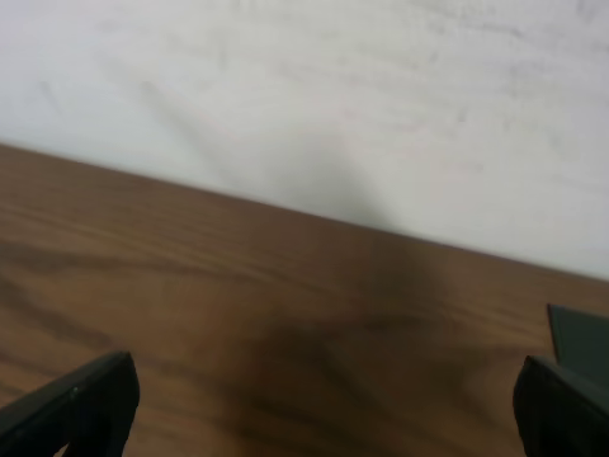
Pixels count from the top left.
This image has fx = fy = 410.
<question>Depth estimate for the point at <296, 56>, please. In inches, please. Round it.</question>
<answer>10 in</answer>
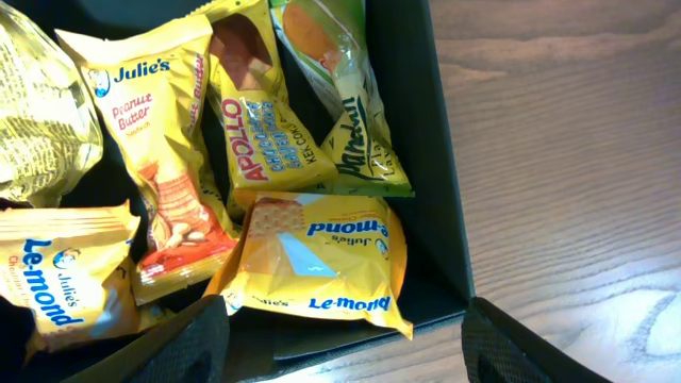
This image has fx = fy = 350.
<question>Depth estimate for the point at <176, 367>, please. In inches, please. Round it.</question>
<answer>3 in</answer>
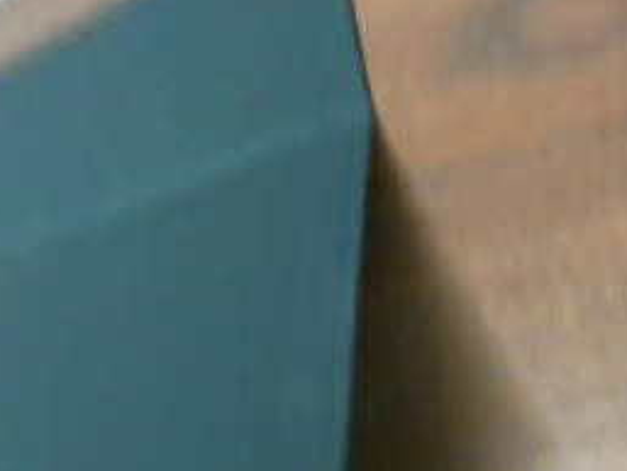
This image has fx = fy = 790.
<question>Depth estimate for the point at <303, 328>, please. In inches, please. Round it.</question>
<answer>8 in</answer>
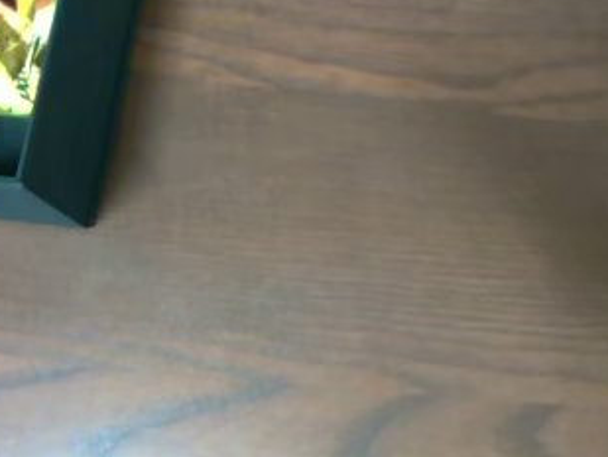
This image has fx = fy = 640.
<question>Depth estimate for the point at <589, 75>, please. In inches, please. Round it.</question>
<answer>16 in</answer>
